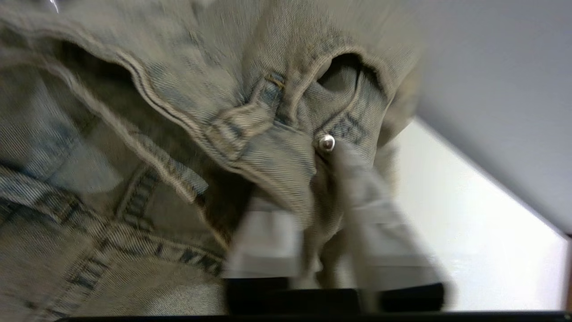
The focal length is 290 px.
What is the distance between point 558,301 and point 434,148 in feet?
1.332

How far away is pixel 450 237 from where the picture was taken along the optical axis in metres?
0.374

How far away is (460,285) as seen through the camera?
382 mm

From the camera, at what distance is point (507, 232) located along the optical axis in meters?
0.439

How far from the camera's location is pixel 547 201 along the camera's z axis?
0.456 metres

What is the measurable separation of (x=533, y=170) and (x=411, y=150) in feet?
0.601

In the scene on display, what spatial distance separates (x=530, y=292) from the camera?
1.526ft

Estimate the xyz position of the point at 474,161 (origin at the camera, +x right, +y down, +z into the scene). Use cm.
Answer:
(26.4, -0.7, 41.0)

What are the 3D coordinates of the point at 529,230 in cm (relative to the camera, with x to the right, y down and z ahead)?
(39.1, 10.4, 46.8)

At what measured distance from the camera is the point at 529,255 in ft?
1.535

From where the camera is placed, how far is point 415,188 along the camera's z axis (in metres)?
0.345

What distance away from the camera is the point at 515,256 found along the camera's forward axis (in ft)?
1.466

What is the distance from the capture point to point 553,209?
1.551ft

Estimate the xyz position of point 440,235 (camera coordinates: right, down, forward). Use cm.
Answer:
(19.2, 8.6, 36.5)
